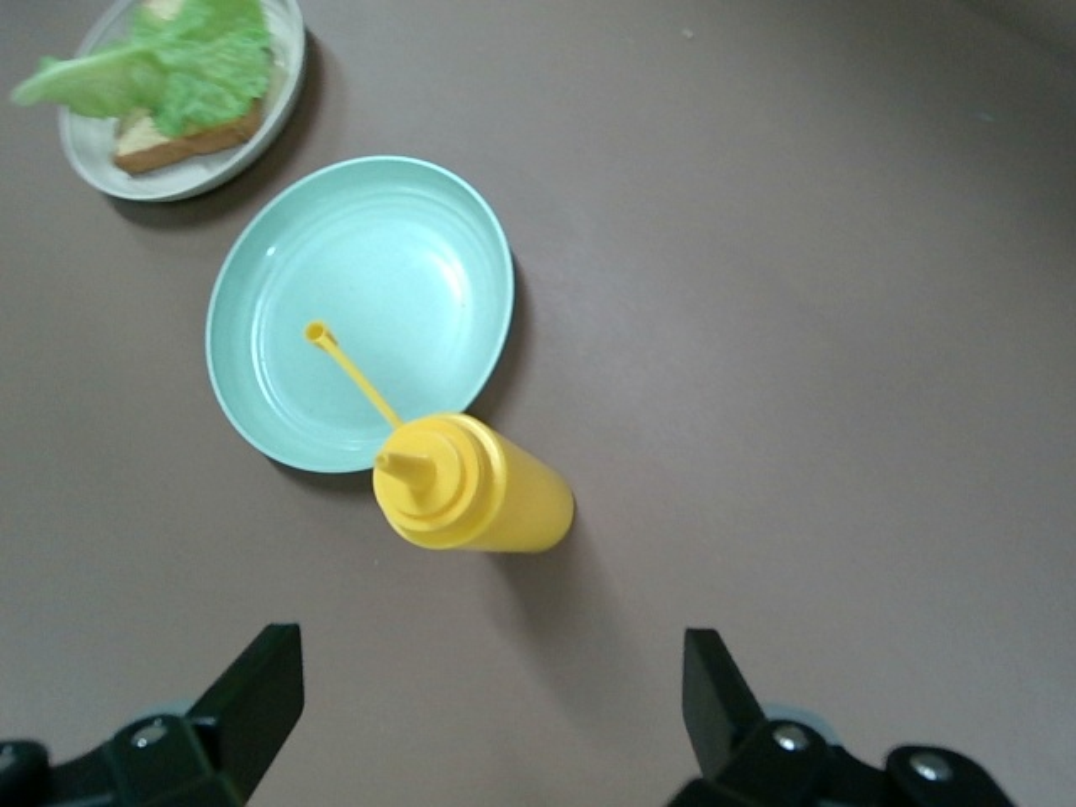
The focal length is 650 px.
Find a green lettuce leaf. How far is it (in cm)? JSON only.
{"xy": [192, 68], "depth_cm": 43.5}
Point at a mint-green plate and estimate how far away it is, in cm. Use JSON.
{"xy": [382, 247], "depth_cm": 41.1}
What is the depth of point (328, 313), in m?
0.409
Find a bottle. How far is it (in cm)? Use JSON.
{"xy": [458, 486], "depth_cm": 20.9}
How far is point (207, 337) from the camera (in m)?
0.398
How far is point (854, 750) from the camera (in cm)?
29.3
